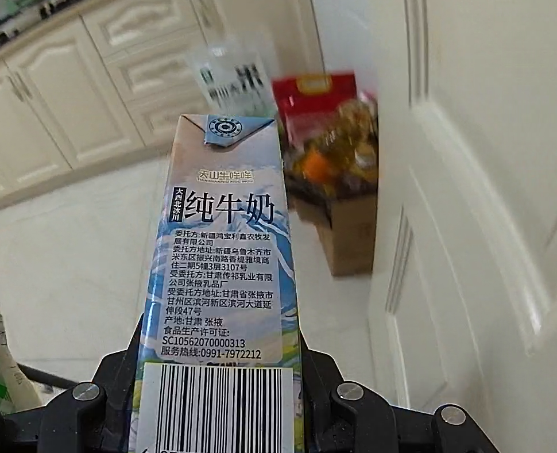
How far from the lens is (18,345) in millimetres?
975

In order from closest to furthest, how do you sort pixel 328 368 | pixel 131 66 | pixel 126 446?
1. pixel 126 446
2. pixel 328 368
3. pixel 131 66

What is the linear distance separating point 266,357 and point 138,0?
1.353m

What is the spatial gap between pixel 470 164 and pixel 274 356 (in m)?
0.236

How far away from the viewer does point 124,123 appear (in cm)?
137.8

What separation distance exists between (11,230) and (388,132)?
1.801m

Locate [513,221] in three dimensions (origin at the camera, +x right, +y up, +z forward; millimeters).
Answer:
(156, 5, 196)

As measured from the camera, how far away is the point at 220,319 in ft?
0.278

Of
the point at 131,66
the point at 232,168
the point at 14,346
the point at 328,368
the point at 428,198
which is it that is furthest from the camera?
the point at 131,66

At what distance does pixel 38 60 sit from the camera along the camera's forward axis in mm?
1073

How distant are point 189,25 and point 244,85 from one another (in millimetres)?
312

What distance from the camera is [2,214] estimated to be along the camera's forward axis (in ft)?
5.085

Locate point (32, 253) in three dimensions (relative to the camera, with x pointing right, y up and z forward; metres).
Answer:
(-1.076, -0.116, 1.288)

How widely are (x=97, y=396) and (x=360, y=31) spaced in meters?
0.901

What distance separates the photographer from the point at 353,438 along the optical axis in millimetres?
68

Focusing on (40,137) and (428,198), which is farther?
(40,137)

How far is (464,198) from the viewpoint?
0.843ft

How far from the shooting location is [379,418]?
0.230 feet

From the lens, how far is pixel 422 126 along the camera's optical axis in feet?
1.040

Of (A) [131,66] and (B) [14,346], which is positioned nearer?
(B) [14,346]

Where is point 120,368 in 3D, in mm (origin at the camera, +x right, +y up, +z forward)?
(-39, -36, 78)

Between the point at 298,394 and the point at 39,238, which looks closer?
the point at 298,394

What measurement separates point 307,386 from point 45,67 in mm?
1544
